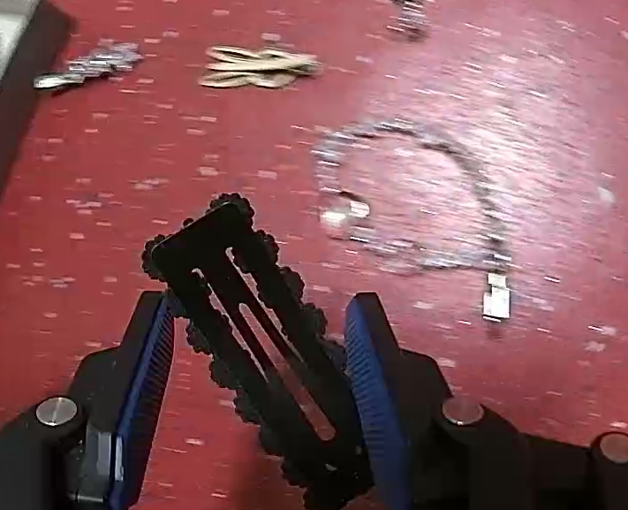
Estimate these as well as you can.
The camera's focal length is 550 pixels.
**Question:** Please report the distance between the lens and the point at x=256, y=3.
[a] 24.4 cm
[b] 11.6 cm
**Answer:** [a]

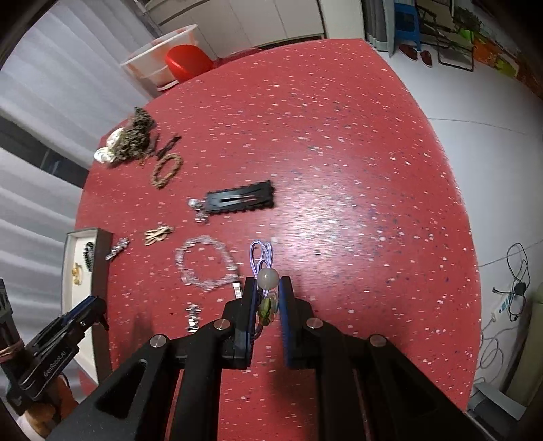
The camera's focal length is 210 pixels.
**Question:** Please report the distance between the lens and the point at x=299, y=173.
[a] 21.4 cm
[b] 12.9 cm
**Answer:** [a]

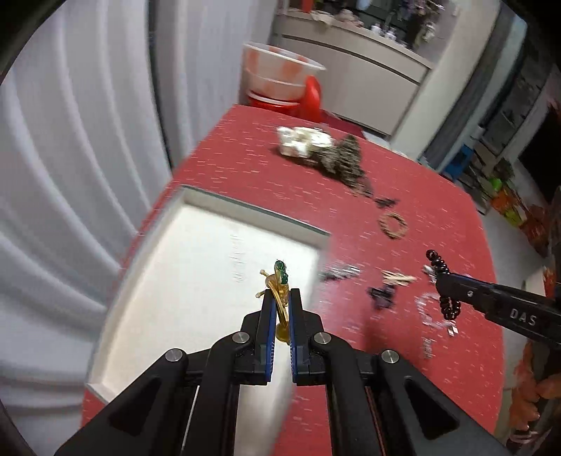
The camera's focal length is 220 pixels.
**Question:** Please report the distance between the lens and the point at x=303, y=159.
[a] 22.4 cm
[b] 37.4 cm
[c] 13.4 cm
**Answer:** [b]

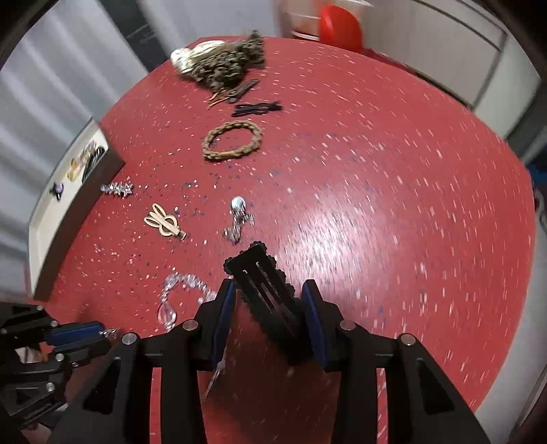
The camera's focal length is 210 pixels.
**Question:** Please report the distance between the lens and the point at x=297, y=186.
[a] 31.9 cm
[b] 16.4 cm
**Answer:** [b]

